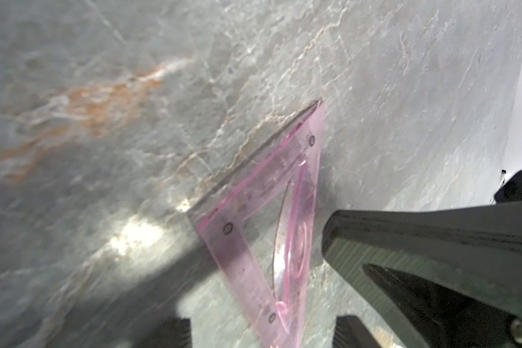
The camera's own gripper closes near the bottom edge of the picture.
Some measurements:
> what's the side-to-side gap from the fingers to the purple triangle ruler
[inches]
0.3 inches to the right
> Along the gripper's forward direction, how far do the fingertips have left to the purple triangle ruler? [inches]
about 1.5 inches
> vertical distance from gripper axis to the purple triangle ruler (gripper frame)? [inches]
1.2 inches up
